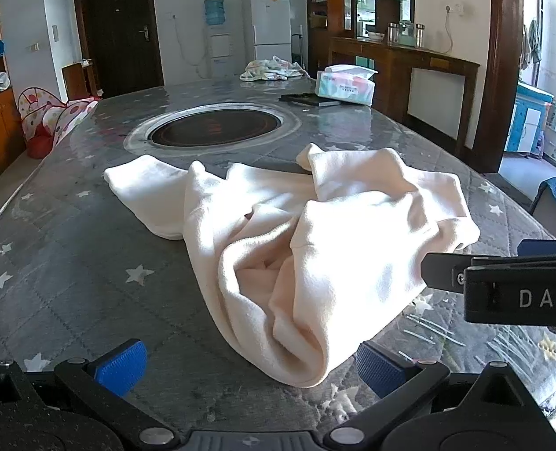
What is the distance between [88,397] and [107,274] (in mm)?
200

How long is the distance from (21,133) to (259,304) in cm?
403.6

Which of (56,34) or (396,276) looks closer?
(396,276)

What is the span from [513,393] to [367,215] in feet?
0.530

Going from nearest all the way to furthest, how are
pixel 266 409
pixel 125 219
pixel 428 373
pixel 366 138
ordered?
pixel 428 373 < pixel 266 409 < pixel 125 219 < pixel 366 138

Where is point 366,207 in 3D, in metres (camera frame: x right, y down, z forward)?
(0.062, -0.013, 0.224)

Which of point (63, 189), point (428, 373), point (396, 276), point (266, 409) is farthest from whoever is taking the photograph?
point (63, 189)

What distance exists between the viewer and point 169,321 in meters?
0.203

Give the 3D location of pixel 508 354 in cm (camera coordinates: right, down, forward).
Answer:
(16.5, 8.4, 17.5)

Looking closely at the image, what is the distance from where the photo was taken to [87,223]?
30.6cm

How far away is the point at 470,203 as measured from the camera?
34.0cm

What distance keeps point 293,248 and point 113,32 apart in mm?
4718

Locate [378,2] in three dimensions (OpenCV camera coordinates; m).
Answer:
(1.024, -2.232, 2.563)

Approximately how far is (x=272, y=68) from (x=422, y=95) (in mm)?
1942

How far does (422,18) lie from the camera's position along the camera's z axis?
6.688 ft

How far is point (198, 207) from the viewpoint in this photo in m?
0.210

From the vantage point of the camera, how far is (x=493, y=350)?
17.9cm

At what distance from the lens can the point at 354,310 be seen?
182 mm

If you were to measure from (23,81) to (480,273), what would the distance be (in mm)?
4149

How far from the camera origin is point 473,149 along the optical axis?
198.7 centimetres

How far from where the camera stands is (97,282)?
0.767ft

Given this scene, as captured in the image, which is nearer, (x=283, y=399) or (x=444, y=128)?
(x=283, y=399)

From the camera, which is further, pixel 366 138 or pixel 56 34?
pixel 56 34
